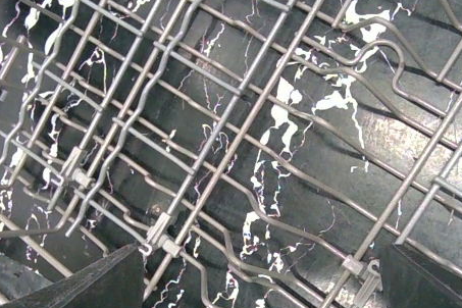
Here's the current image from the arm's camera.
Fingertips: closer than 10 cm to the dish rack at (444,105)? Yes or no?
No.
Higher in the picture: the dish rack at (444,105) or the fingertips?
The dish rack at (444,105).
